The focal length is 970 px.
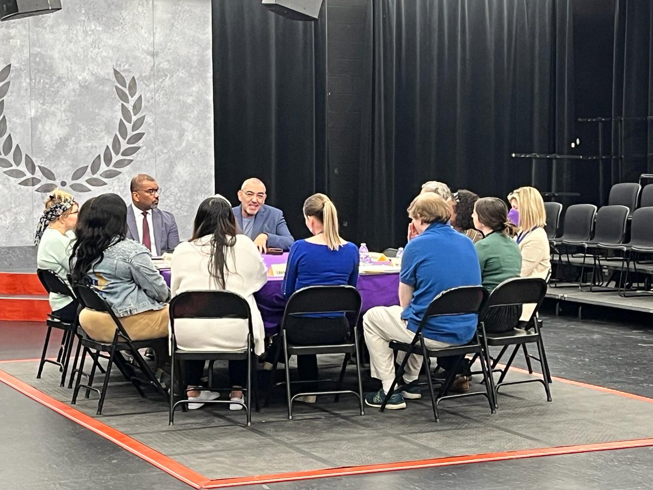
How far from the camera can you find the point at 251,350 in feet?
15.9

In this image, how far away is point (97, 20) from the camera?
9344 millimetres

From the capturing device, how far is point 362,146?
440 inches

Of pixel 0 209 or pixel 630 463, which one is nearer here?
pixel 630 463

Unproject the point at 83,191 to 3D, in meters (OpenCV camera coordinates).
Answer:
(-2.33, -0.51, 9.34)

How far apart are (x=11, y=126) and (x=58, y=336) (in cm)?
246

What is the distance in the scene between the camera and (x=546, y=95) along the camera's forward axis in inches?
472

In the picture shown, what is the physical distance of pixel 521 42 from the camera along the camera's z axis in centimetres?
1191

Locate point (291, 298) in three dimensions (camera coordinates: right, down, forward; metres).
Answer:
(-0.17, 0.26, 4.80)

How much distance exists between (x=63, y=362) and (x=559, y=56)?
7969 millimetres

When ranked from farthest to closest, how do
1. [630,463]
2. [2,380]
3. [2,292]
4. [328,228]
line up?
[2,292]
[2,380]
[328,228]
[630,463]

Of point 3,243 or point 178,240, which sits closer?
point 178,240

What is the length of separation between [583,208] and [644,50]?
2.32 meters

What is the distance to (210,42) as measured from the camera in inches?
386

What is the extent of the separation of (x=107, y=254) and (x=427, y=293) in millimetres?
1687

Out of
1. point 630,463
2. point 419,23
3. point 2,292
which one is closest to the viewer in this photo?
point 630,463

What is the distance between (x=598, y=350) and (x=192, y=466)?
4038 mm

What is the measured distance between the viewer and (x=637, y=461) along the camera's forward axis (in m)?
4.15

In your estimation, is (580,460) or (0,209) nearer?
(580,460)

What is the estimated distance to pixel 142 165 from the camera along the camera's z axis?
955 cm

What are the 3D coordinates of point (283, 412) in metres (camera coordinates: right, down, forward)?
(-0.23, 0.87, 5.07)

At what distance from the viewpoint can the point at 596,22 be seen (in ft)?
38.7

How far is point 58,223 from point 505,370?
288cm
